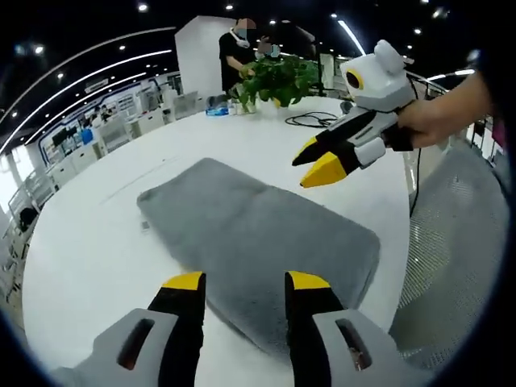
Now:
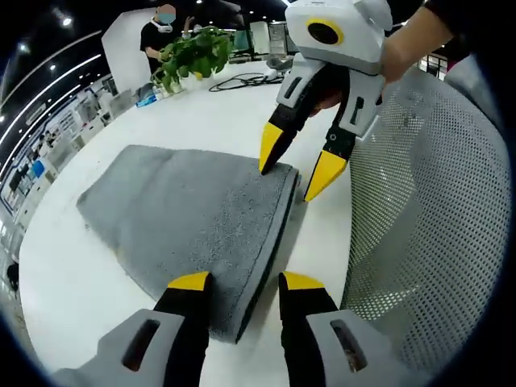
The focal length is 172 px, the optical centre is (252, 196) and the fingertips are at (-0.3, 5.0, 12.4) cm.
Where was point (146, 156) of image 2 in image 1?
[230, 180]
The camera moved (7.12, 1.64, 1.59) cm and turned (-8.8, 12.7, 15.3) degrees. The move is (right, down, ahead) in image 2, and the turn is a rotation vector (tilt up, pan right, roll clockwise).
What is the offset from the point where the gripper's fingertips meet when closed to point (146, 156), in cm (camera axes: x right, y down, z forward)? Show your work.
Match in image 1: (230, 180)
Lens distortion: too large to triangulate
Depth: about 23.8 cm
Right of the camera: about -17.5 cm
Down from the camera: about -6.5 cm
From the fingertips = (right, down, depth) - fingertips = (-17.5, -6.5, 23.8) - (-0.3, 5.0, 12.4) = (-17.2, -11.5, 11.4) cm
Between the fingers? no
